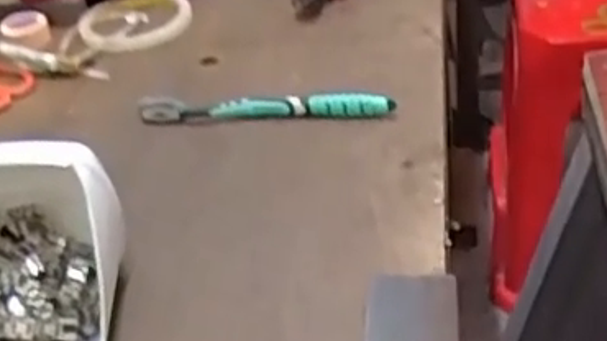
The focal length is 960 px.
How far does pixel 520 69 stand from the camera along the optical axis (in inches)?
54.14

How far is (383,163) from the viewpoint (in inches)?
25.23

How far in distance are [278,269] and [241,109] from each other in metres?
0.17

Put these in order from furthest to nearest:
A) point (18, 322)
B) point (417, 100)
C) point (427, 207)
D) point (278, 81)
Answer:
point (278, 81), point (417, 100), point (427, 207), point (18, 322)

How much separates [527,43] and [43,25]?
2.399 feet

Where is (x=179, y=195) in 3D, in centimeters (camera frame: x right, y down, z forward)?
(-8.1, 1.6, 63.7)

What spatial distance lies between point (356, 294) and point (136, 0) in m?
0.43

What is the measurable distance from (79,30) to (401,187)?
37.0cm

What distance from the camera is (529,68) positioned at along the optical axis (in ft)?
4.45

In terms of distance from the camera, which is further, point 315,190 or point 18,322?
point 315,190

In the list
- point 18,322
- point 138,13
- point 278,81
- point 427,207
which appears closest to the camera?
point 18,322

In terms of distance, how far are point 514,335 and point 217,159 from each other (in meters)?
0.45

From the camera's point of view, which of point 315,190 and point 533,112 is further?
point 533,112

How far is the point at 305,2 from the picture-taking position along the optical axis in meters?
0.83

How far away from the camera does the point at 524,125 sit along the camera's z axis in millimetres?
1413

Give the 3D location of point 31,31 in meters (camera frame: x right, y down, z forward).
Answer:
(-0.232, -0.119, 0.832)

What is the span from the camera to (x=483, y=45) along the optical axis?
213.8 centimetres

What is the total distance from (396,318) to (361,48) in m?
0.33

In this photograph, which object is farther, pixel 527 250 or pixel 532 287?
pixel 527 250

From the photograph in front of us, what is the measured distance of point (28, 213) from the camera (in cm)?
56.8

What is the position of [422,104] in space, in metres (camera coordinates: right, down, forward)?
(0.086, -0.048, 0.688)

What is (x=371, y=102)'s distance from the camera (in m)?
0.68

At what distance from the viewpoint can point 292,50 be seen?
2.600 feet
